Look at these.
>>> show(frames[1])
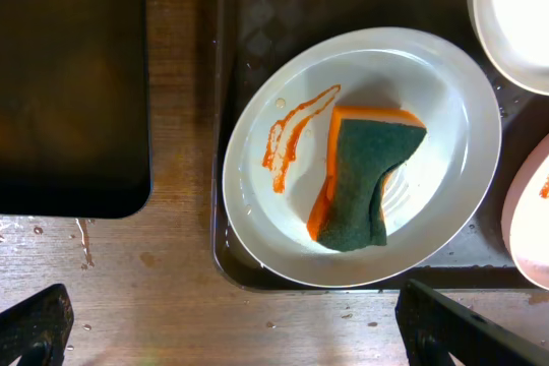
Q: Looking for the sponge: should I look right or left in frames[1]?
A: Right
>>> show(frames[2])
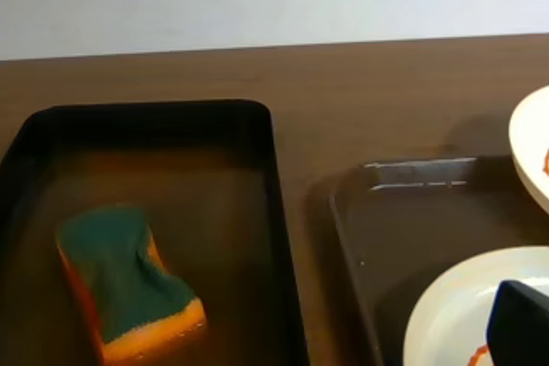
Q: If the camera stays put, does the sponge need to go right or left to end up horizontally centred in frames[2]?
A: Right
